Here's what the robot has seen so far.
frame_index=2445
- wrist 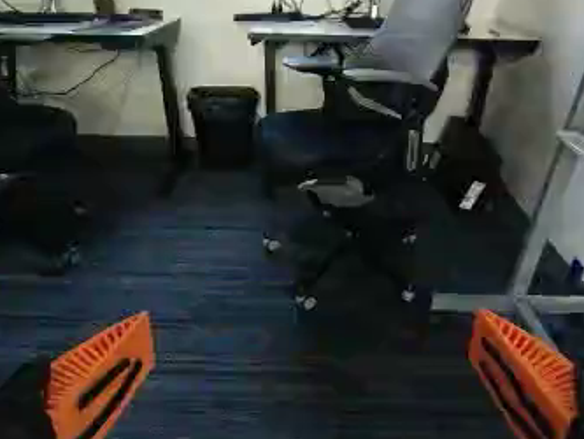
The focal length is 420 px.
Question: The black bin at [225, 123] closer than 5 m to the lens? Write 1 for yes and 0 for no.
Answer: 1

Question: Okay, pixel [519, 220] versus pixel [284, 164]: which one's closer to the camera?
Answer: It looks like pixel [284, 164] is nearer.

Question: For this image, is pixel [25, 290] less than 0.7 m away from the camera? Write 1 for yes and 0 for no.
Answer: 0

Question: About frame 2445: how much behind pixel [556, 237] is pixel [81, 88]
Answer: The gap is 0.83 m.

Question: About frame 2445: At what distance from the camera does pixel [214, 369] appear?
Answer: The camera is 1.20 m from pixel [214, 369].

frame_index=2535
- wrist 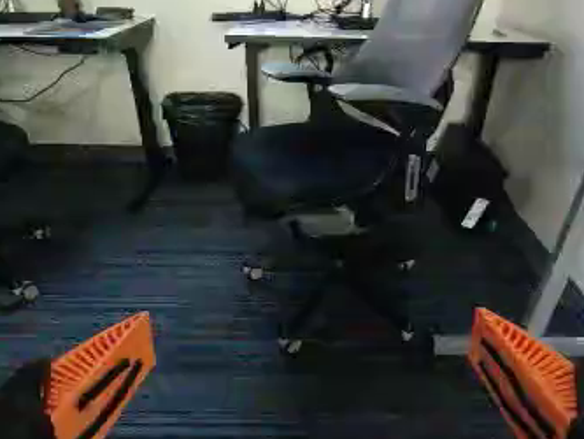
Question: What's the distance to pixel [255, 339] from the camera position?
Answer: About 1.27 m.

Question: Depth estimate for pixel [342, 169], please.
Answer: Somewhere near 1.10 m.

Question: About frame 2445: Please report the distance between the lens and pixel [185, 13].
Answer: Its depth is about 2.21 m.

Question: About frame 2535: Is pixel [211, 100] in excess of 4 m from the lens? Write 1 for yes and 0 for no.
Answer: 0

